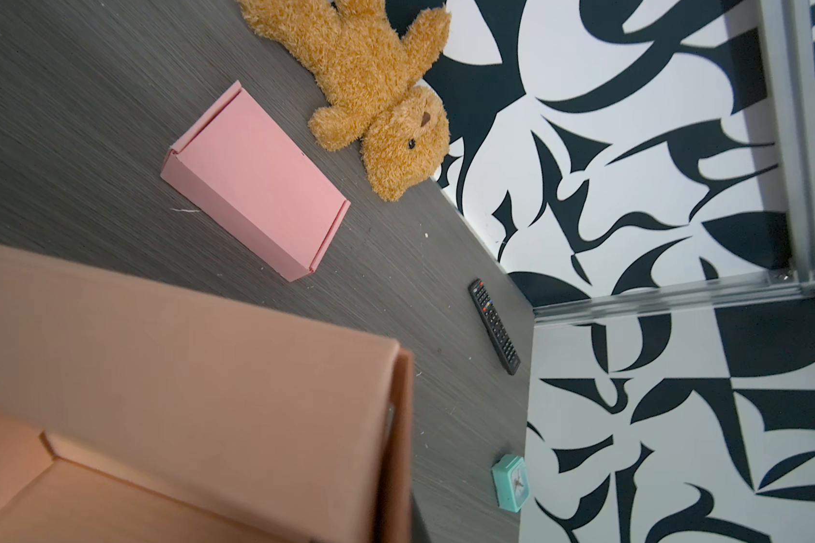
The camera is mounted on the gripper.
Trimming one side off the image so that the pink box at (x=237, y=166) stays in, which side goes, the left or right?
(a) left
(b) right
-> (b)
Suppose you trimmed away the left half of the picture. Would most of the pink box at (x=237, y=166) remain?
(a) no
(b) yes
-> (a)
